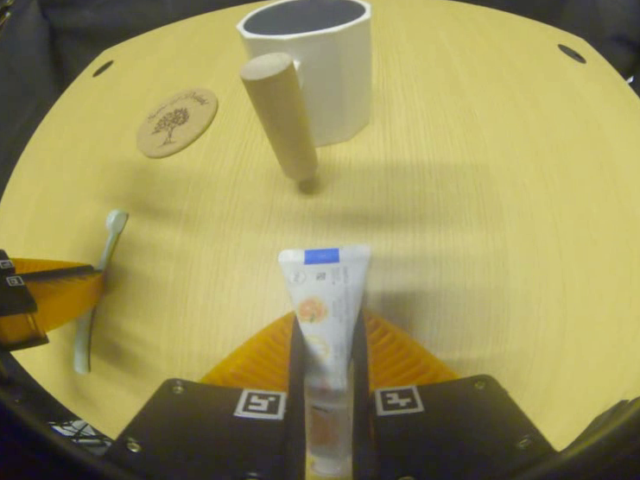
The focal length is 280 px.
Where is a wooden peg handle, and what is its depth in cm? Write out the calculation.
Pixel: (281, 118)
Edges: (263, 130), (307, 115)
Span in the image = √((307 - 263)² + (130 - 115)²) = 46 px
Actual span ≈ 1.9 cm
Distance from the camera = focal length · actual span / span in the image = 280 · 1.9 / 46 = 11.6 cm
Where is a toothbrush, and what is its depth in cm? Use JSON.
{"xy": [110, 248], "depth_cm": 16.5}
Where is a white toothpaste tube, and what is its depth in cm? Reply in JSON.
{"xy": [325, 294], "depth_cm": 12.7}
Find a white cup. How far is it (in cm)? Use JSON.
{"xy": [316, 78], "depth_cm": 12.8}
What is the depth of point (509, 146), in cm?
17.0
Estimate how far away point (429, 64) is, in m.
0.213
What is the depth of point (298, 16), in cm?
13.7
